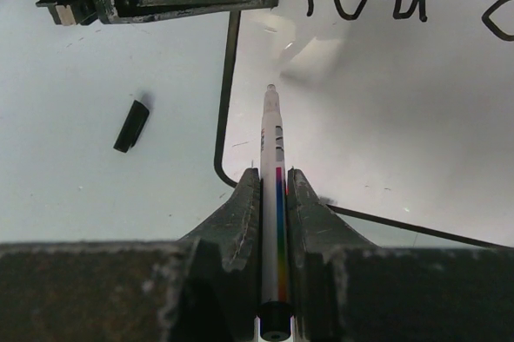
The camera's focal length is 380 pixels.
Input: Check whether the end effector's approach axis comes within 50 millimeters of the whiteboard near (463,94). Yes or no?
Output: No
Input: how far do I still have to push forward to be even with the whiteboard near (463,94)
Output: 7 centimeters
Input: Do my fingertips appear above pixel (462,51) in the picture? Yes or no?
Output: No
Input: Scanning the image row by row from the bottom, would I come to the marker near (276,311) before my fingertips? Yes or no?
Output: Yes
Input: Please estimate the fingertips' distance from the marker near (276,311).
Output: 7 centimeters
